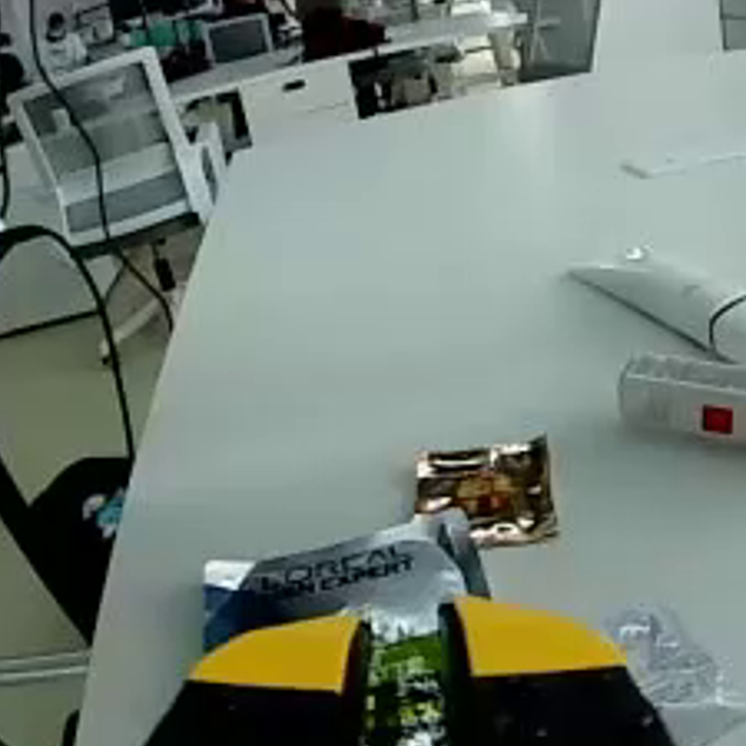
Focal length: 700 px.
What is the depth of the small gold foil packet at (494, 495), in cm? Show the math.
True span ≈ 6.4 cm
Endpoints: (412, 504), (551, 489)
Span in the image = √((551 - 412)² + (504 - 489)²) = 140 px
Distance = focal length · true span / span in the image = 700 · 6.4 / 140 = 32.0 cm
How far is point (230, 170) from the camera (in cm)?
104.5
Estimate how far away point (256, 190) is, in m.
0.895
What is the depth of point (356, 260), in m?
0.600
